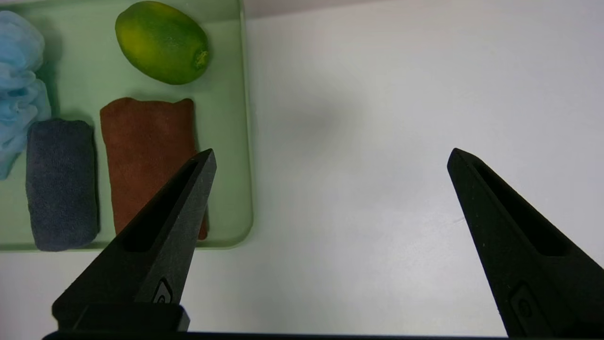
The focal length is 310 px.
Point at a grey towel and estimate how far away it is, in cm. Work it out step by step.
Pixel: (62, 184)
Edges: (58, 118), (65, 250)
Size in pixels = √((65 - 58)² + (250 - 118)²) = 132 px
Actual size ≈ 12.8 cm
Depth = focal length × actual size / size in pixels = 310 × 12.8 / 132 = 30.1 cm
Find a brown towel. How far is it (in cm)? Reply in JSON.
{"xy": [141, 141], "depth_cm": 26.9}
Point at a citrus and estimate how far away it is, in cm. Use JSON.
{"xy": [162, 41], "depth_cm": 25.1}
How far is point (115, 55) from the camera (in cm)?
32.7
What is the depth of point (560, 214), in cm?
28.1
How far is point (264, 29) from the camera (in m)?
0.315
